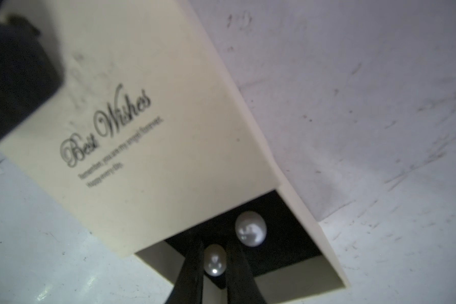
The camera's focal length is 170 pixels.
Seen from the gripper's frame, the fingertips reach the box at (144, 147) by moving 2 centimetres to the left, 6 centimetres up and 1 centimetre back.
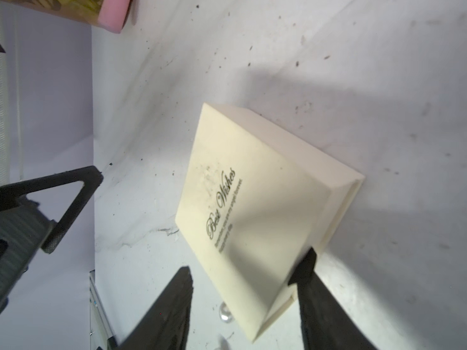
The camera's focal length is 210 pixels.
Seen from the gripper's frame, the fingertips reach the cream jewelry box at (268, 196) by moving 1 centimetre to the right, 3 centimetres up and 1 centimetre forward.
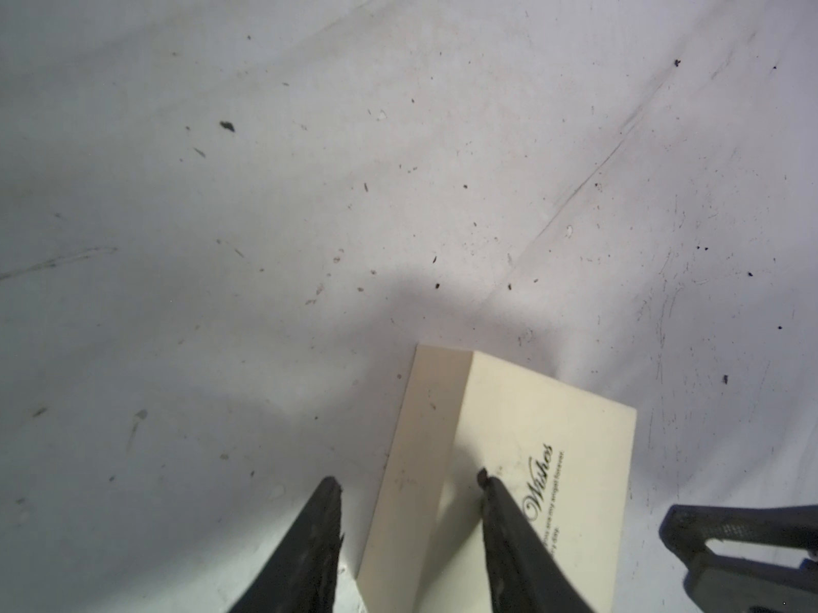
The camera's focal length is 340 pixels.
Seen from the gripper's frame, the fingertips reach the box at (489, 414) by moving 2 centimetres to the right, 2 centimetres up and 1 centimetre forward.
